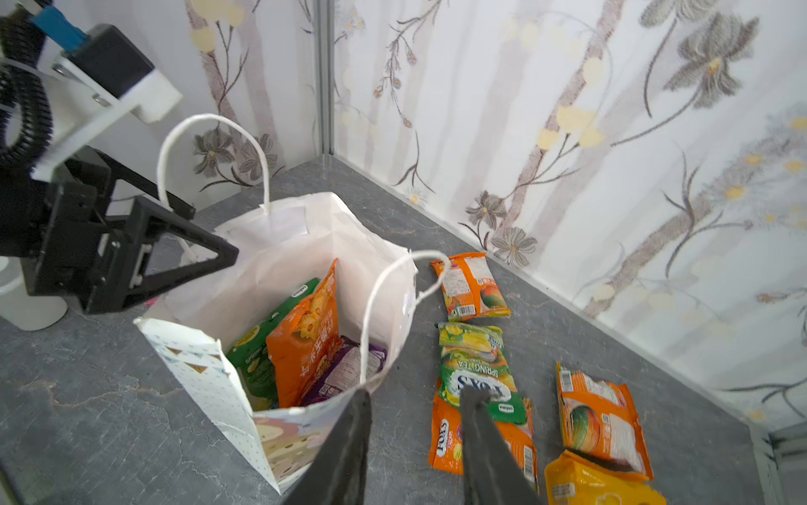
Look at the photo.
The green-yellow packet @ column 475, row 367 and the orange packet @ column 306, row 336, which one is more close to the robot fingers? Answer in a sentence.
Between the green-yellow packet @ column 475, row 367 and the orange packet @ column 306, row 336, the closer to the fingers is the orange packet.
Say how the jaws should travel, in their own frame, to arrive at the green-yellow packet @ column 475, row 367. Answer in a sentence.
The hand-frame displacement from the fingertips to the green-yellow packet @ column 475, row 367 is 10.2 cm right, 28.5 cm down and 26.1 cm forward.
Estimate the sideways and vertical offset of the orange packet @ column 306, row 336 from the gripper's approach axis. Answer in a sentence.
Aligning the claw with the orange packet @ column 306, row 336 in the end effector's frame takes 11.8 cm left and 14.5 cm down.
